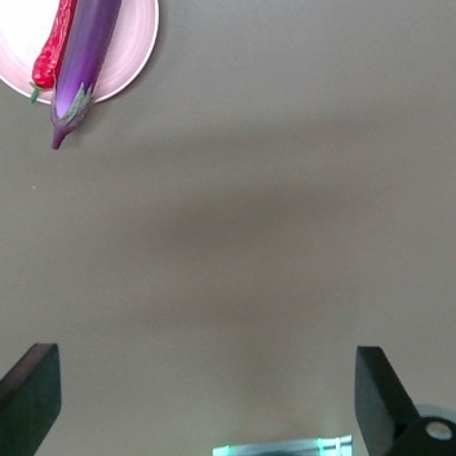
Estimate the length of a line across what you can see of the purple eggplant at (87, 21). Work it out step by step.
Physical size: about 3.8 cm
Edge pixels: (74, 19), (113, 26)
Size in the image = sqrt((113 - 74)^2 + (26 - 19)^2) = 40 px
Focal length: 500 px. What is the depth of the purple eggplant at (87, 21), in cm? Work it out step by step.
Distance = focal length * physical size / size in the image = 500 * 3.8 / 40 = 47.5 cm
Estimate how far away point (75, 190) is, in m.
0.583
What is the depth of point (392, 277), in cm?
61.3
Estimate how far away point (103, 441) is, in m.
0.668
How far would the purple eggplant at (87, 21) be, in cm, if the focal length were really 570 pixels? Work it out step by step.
Distance = focal length * physical size / size in the image = 570 * 3.8 / 40 = 54.1 cm
